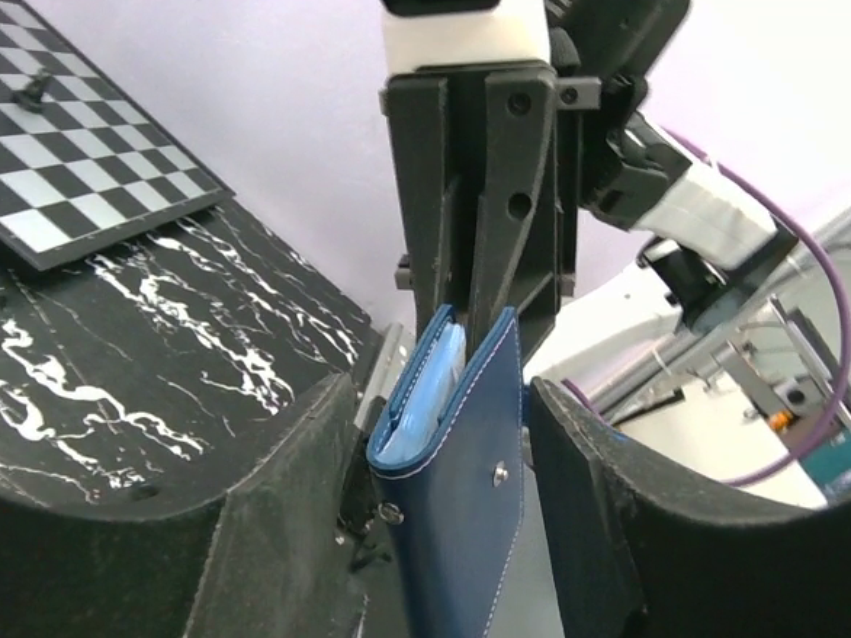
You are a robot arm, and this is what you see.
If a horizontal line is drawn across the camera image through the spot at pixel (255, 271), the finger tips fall below it.
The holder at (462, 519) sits 0.03 m from the gripper's fingertips.
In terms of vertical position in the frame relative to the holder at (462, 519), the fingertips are further up.
